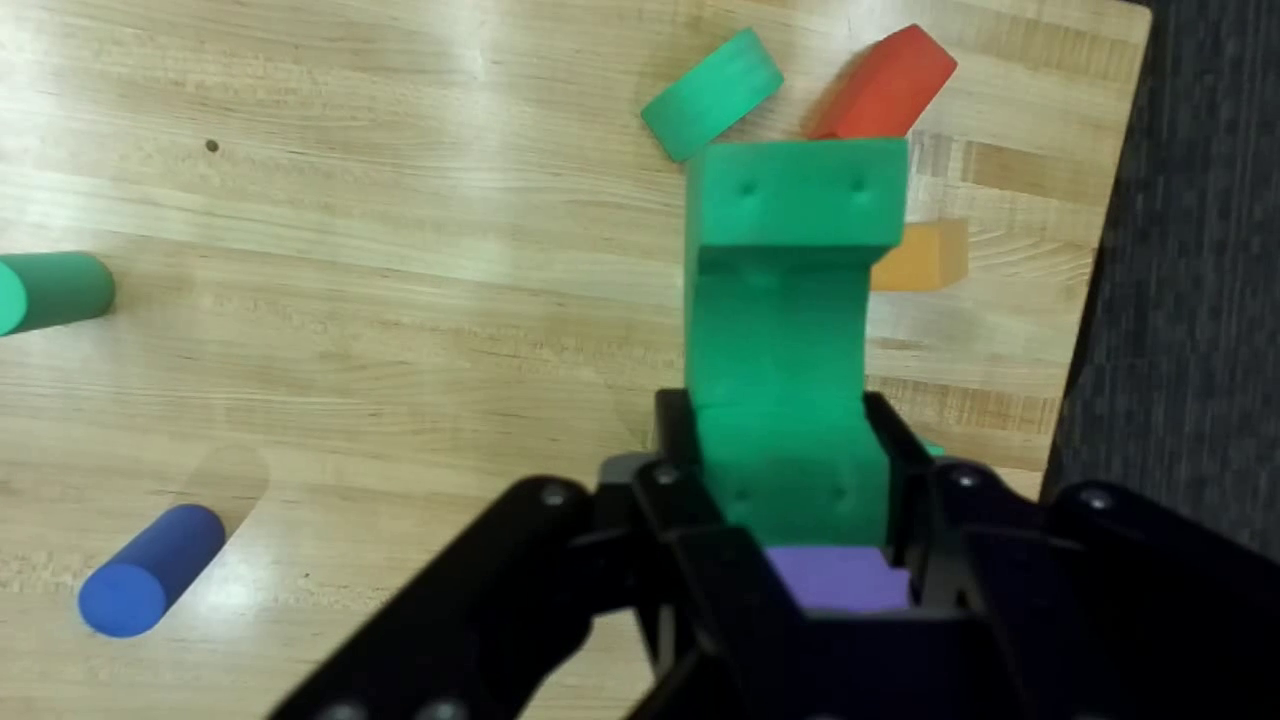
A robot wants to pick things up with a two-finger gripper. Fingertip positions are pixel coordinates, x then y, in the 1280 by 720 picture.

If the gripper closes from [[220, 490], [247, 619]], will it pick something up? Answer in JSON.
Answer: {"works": false, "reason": "misses"}

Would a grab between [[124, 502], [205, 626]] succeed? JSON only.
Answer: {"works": true}

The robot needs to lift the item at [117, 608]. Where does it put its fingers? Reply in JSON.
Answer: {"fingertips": [[104, 535], [199, 607]]}

